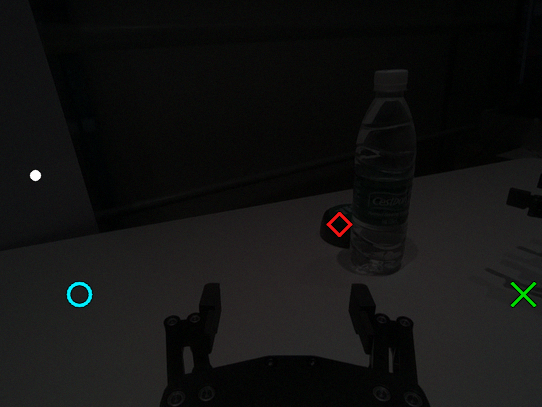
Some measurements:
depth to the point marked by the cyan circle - 41.6 centimetres
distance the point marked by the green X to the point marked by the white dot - 68.2 centimetres
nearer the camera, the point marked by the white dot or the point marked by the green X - the point marked by the green X
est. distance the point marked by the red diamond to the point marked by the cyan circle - 35.4 centimetres
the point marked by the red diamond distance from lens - 47.0 centimetres
